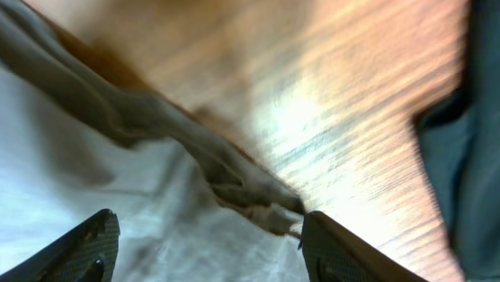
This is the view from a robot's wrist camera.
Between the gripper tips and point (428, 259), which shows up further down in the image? In the image, point (428, 259) appears further down.
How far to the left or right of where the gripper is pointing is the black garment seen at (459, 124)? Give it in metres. Something like 0.105 metres right.
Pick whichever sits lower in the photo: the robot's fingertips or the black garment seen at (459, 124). In the photo, the robot's fingertips appear lower than the black garment seen at (459, 124).
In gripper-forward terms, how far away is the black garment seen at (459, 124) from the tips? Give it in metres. Something like 0.039 metres.
